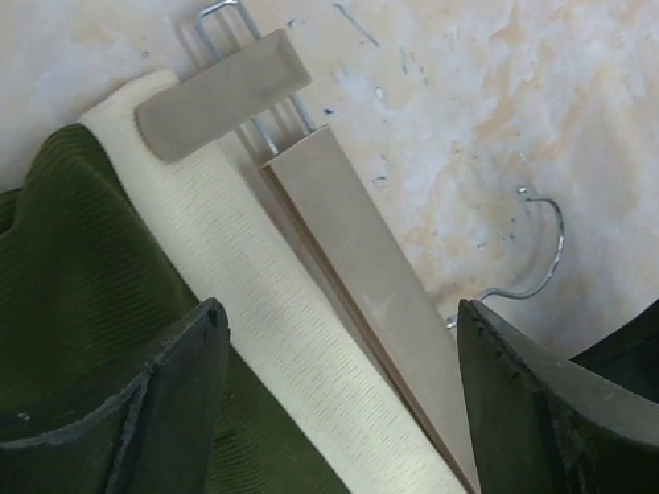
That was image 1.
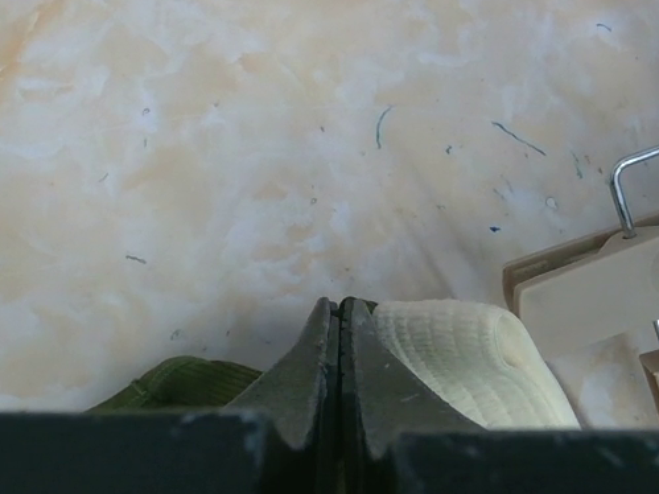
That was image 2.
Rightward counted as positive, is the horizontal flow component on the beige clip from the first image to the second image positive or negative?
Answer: positive
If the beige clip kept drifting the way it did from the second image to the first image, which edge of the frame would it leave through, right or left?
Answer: left
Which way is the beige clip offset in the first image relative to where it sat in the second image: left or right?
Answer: left
